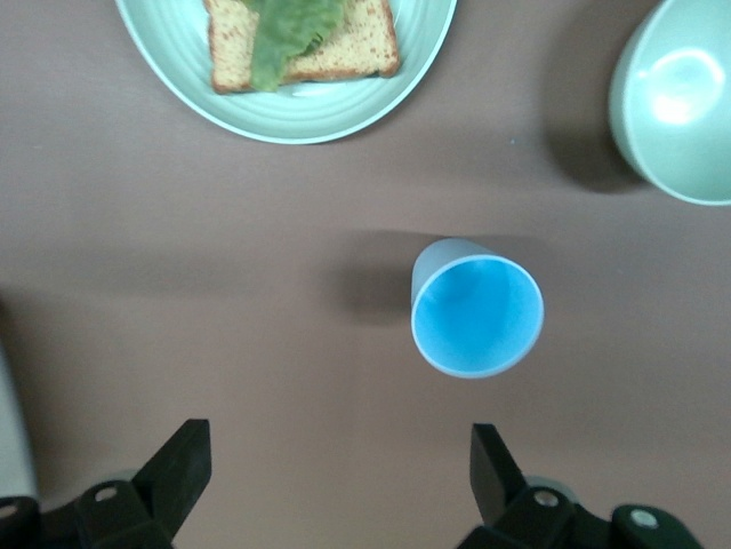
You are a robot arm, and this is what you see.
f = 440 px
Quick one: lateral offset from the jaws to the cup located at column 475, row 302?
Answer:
right 8.9 cm
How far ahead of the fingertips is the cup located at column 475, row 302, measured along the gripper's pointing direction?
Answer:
16.7 cm
